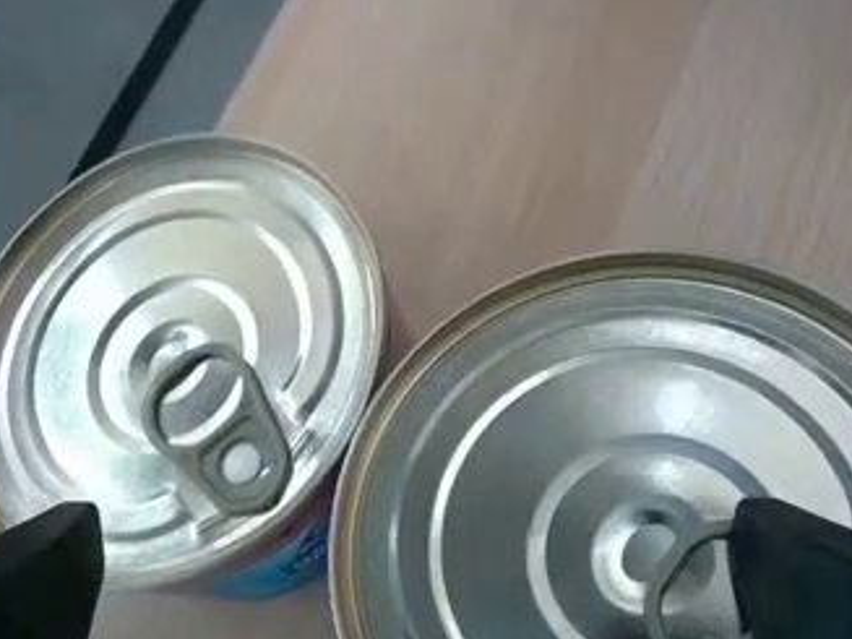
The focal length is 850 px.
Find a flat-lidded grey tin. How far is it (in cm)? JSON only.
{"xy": [173, 340], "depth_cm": 13.7}
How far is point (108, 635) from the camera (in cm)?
17.3
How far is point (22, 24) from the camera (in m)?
1.869
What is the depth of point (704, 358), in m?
0.109
